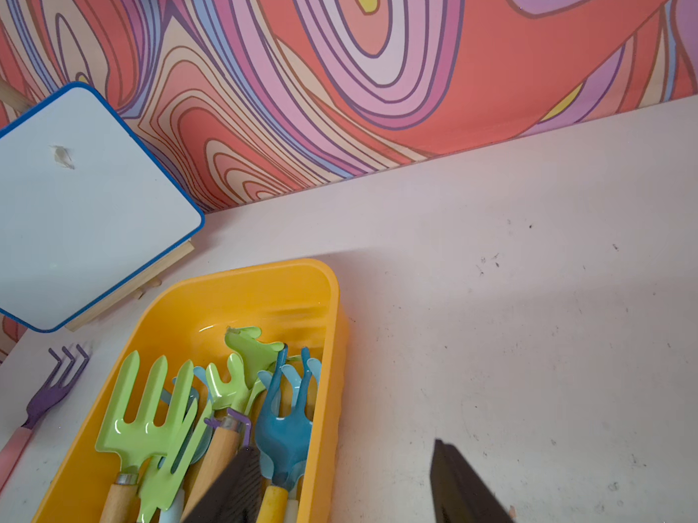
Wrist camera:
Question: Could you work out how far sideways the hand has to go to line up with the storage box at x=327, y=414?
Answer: 1.9 centimetres to the left

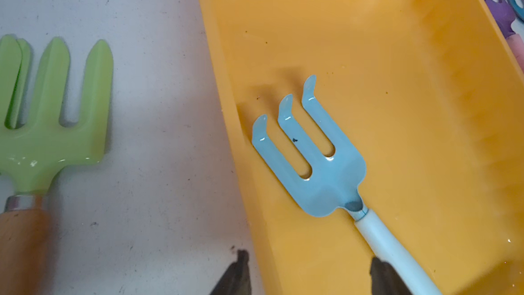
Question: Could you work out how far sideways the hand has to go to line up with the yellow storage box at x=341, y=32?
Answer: 3.4 centimetres to the right

